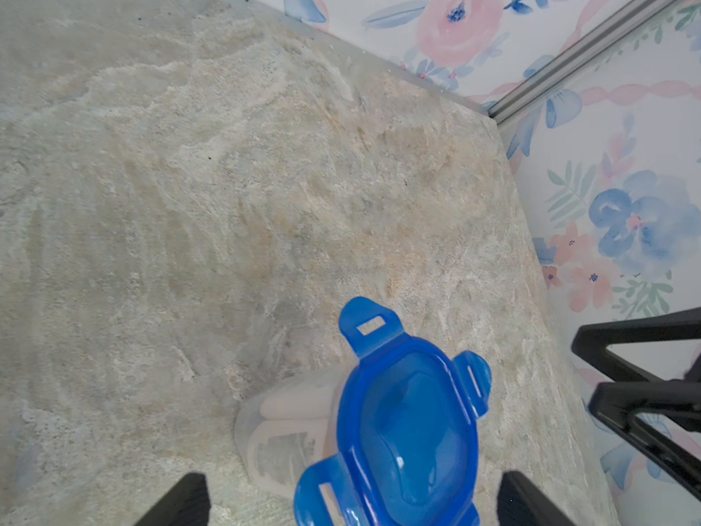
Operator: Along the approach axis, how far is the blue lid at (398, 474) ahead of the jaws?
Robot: Roughly 0.041 m.
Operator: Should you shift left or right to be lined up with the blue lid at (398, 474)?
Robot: Right.
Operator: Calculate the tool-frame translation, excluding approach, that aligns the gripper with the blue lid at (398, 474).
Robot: 0.018 m to the right, 0.052 m down.
